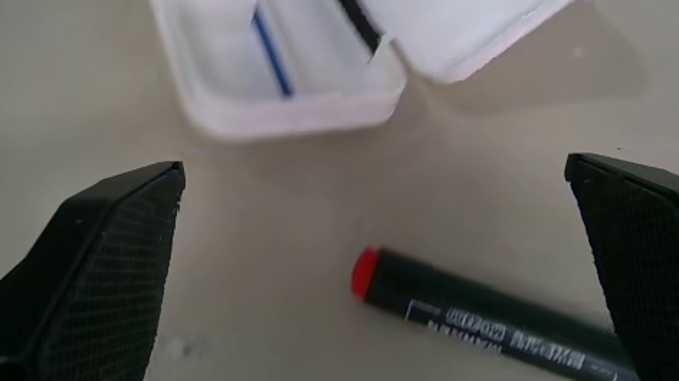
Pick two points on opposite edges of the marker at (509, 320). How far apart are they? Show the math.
True size ≈ 1.9 cm
Opposite edges: (498, 351), (518, 297)
Size in the image = √((518 − 498)² + (351 − 297)²) = 58 px
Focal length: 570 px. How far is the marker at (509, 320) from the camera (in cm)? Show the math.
Depth = focal length × true size / size in the image = 570 × 1.9 / 58 = 18.7 cm
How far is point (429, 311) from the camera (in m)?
0.19
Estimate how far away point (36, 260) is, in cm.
6.4
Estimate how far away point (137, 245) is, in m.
0.08
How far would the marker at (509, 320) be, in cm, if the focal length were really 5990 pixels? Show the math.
Depth = focal length × true size / size in the image = 5990 × 1.9 / 58 = 196.2 cm
